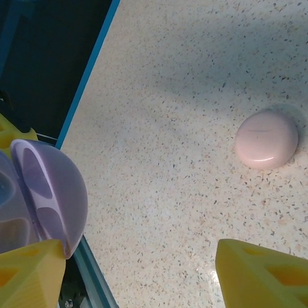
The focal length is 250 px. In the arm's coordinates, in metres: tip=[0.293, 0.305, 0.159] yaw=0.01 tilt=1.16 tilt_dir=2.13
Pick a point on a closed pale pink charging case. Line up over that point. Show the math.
Closed pale pink charging case: at (266, 139)
Where the gripper would land: (300, 261)
Offset right in the picture ~ 0.006 m (measured in the arm's xy plane; from this camera angle, the point appears left of the landing spot)
Offset up in the picture ~ 0.088 m
Picture right, in the arm's axes = (cos(yaw), sin(yaw)) = (cos(0.01), sin(0.01)) = (1.000, 0.010)
Picture up, in the arm's axes = (-sin(yaw), cos(yaw)) = (-0.010, 1.000)
Move = offset right * picture right + offset up * picture up = 0.006 * (1.000, 0.010) + 0.088 * (-0.010, 1.000) = (0.005, 0.088) m
Goal = tip + move = (0.293, 0.305) + (0.005, 0.088) = (0.298, 0.393) m
Length of the move = sqrt(0.005**2 + 0.088**2) = 0.088 m
Lined up to begin with (within 0.02 m)? 0.088 >= 0.02, so no
